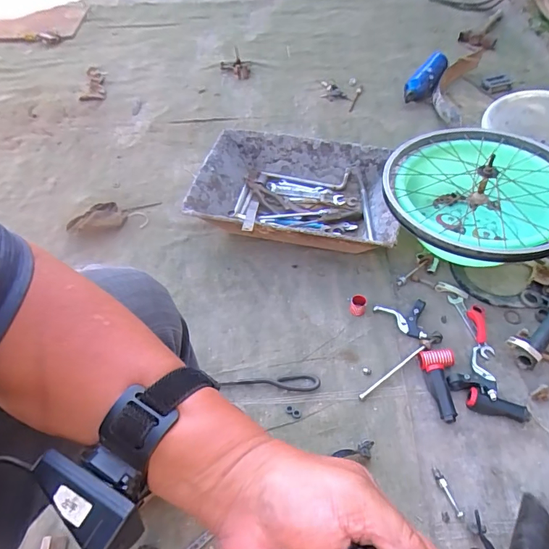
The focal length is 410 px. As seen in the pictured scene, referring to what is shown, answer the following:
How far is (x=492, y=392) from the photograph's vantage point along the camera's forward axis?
70.0 cm

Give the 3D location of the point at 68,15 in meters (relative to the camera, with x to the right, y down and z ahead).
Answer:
(-0.860, -1.085, 1.835)

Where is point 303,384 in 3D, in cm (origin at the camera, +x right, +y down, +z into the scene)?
(5.6, 21.0, 77.7)

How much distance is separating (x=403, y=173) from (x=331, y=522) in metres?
0.821

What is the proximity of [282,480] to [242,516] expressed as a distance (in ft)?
0.102

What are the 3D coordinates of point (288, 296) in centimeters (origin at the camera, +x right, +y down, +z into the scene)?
(3.3, 5.0, 91.3)

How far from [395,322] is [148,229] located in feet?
2.137

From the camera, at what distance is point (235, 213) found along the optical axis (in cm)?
102.9

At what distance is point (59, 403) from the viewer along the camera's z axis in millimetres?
254

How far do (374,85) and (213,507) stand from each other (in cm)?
128.4

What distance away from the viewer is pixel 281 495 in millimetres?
214

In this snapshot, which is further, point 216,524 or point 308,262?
point 308,262

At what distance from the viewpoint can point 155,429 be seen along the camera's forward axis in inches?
9.54

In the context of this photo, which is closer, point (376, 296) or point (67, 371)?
point (67, 371)

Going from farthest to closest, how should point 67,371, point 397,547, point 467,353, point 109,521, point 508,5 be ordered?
1. point 508,5
2. point 467,353
3. point 67,371
4. point 109,521
5. point 397,547

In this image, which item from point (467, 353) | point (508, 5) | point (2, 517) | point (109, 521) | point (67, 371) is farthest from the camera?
point (508, 5)

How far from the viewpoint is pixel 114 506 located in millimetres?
229

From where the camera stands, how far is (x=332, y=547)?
202mm

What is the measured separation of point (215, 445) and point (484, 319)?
0.728m

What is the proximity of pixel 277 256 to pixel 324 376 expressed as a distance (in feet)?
1.026

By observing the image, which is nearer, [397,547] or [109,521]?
[397,547]

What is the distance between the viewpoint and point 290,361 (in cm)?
81.6

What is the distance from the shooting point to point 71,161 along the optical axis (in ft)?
4.133
